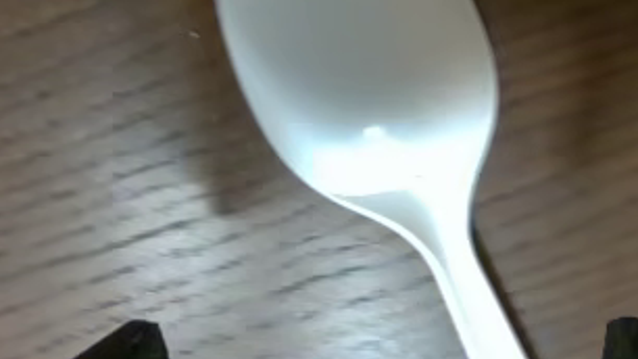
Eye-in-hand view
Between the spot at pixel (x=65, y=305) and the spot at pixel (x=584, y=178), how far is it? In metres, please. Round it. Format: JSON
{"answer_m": 0.10}

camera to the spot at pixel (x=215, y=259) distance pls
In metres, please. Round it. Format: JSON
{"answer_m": 0.12}

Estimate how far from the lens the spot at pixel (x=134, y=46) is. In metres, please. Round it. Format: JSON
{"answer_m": 0.11}

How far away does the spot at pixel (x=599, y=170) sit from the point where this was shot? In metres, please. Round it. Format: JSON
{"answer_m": 0.11}

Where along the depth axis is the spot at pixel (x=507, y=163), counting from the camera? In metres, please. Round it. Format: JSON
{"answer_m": 0.11}

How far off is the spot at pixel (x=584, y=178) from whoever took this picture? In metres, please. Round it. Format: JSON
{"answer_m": 0.11}

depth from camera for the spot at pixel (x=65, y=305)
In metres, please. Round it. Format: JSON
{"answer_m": 0.13}

